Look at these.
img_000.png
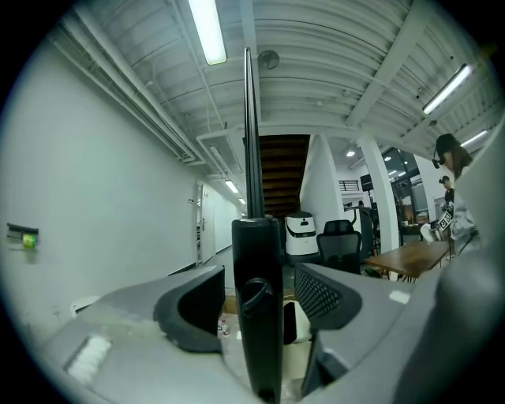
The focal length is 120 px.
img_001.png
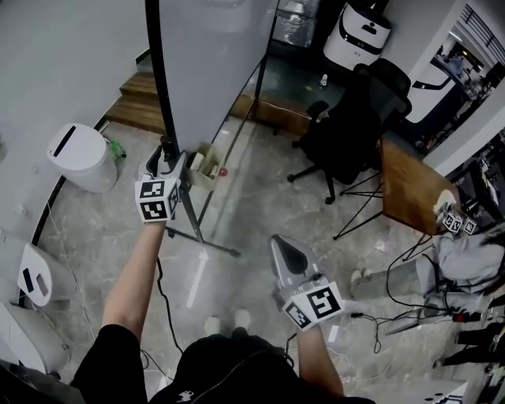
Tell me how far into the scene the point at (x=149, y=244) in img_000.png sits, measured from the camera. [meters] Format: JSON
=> {"result_m": 1.31}
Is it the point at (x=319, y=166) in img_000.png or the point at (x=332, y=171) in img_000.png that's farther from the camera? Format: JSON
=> {"result": "point at (x=319, y=166) in img_000.png"}
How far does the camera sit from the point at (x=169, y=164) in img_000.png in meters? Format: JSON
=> {"result_m": 1.83}
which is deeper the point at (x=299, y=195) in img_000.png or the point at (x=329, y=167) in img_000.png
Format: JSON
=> {"result": "point at (x=299, y=195) in img_000.png"}
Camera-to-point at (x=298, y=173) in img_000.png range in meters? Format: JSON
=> {"result_m": 2.53}
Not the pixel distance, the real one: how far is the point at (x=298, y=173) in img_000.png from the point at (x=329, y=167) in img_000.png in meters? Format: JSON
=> {"result_m": 0.93}
